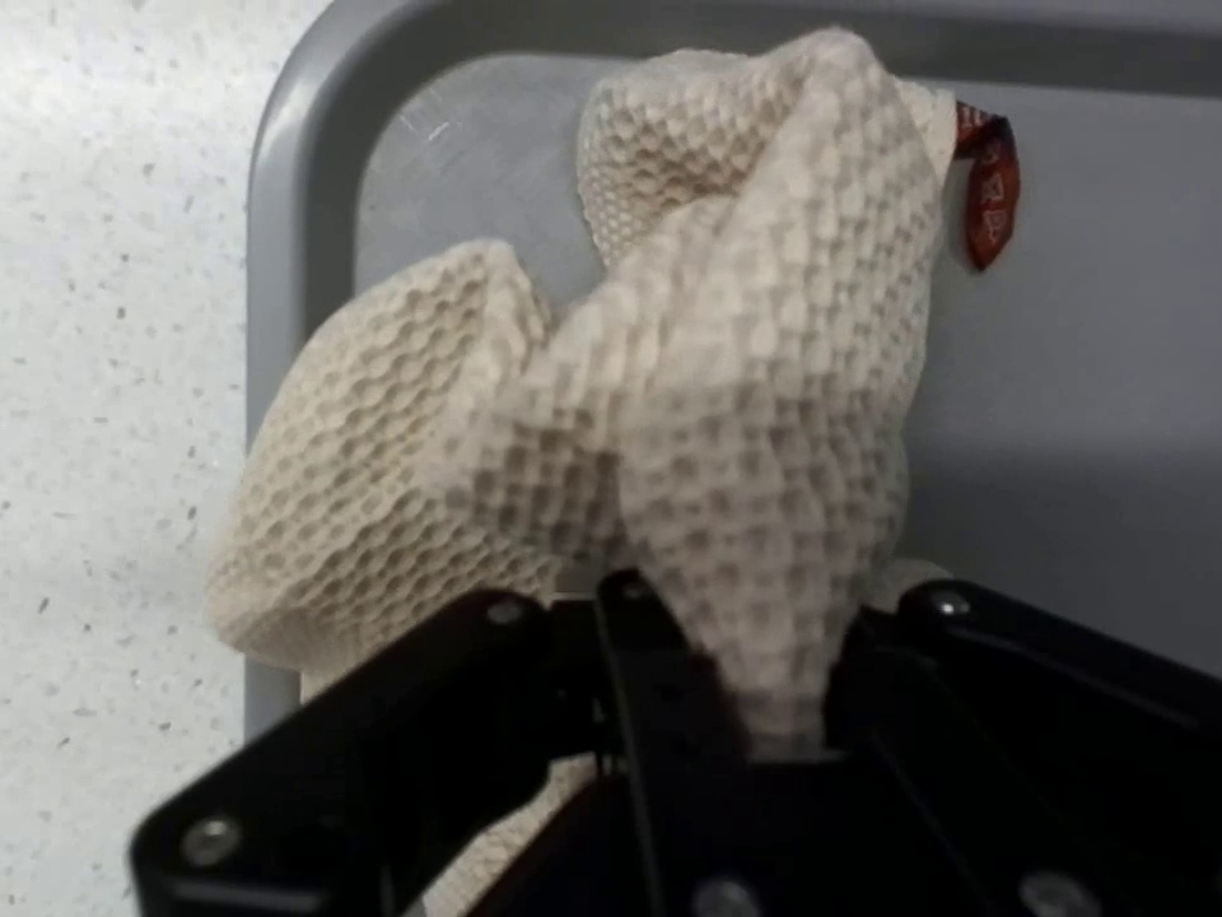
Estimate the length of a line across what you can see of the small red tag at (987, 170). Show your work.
True span ≈ 3.2 cm
Endpoints: (980, 110), (997, 255)
Apparent span = √((997 - 980)² + (255 - 110)²) = 146 px
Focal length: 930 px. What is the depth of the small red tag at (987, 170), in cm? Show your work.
Distance = focal length · true span / apparent span = 930 · 3.2 / 146 = 20.4 cm
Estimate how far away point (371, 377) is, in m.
0.145
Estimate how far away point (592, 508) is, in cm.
13.6
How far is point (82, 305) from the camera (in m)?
0.204
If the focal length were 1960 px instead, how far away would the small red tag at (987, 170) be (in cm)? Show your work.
Distance = focal length · true span / apparent span = 1960 · 3.2 / 146 = 43.0 cm
